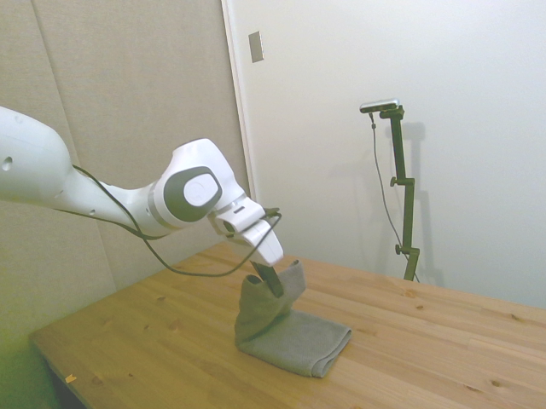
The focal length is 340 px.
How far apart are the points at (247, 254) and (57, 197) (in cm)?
33.7
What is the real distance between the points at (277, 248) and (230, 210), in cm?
11.1
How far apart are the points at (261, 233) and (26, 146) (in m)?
0.349
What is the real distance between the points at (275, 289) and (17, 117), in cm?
50.5
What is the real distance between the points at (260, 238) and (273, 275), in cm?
13.4
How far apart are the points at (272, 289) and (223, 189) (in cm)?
23.1
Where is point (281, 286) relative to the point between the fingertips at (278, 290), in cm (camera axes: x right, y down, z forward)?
0.5, -1.0, -0.6
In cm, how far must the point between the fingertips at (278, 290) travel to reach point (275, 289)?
1.6
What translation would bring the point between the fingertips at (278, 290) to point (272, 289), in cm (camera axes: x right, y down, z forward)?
-1.2, -0.8, -1.6
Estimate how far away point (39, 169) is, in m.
0.393
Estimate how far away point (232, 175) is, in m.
0.637
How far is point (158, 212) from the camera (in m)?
0.546
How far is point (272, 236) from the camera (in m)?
0.591
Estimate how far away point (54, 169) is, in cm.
40.9
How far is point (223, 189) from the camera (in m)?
0.611
